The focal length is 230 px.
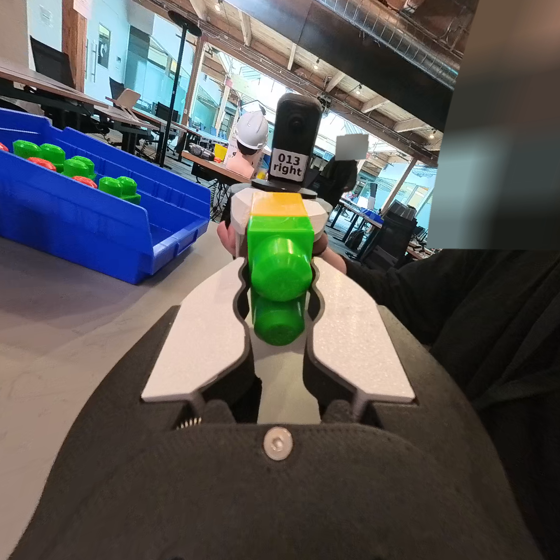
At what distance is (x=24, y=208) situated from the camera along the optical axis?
24.2 centimetres

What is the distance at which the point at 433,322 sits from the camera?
0.380 metres

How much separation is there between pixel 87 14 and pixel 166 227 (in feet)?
14.988

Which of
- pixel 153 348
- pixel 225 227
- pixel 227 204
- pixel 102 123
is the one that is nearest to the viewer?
pixel 153 348

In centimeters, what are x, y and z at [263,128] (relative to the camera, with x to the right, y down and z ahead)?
(-10.3, -93.0, 143.9)

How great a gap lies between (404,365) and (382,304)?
37.2cm

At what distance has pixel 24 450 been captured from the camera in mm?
134

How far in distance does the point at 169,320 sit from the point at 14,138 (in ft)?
1.595

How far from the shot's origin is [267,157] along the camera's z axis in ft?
5.351

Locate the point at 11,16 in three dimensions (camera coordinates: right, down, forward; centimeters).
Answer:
(-452.7, -444.3, 396.6)

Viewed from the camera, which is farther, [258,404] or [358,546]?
[258,404]

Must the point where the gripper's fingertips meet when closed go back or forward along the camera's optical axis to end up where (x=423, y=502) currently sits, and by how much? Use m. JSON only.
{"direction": "back", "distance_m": 0.101}

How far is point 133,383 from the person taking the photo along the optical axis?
2.53 inches

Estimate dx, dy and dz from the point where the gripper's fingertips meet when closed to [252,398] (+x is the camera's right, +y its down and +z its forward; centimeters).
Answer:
(-2.6, 12.1, 7.7)

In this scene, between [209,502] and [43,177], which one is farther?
[43,177]

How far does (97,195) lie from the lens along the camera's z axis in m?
0.227

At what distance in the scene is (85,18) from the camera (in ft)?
9.553

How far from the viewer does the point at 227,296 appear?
0.097m

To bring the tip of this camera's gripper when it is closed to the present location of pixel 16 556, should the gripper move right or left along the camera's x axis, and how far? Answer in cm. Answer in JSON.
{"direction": "left", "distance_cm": 4.3}

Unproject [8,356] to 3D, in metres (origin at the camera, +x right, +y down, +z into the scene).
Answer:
(-0.196, 0.056, 0.170)

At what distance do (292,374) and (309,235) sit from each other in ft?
0.661

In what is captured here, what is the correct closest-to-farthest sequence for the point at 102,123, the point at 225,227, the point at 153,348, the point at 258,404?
the point at 153,348 < the point at 258,404 < the point at 225,227 < the point at 102,123

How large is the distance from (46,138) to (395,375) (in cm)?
58.4

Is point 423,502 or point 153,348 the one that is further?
point 153,348

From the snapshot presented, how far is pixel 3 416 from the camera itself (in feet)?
0.468

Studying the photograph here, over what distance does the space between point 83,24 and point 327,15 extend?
3.070 meters

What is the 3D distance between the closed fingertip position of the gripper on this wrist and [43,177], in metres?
0.252
